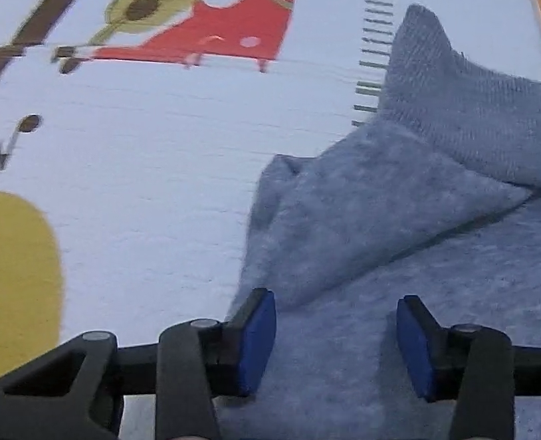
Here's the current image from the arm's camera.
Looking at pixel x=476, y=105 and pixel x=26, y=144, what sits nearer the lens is pixel x=476, y=105.
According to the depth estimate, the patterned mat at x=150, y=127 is 24.8 centimetres from the camera.
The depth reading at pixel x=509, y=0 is 31.5 centimetres.
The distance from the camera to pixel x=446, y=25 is 30.0 centimetres.
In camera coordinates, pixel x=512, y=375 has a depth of 7.5 centimetres.
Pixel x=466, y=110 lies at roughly 19.0 centimetres from the camera.
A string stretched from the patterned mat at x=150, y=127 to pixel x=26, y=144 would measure 7.3 centimetres.
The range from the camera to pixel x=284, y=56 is 28.4 centimetres.
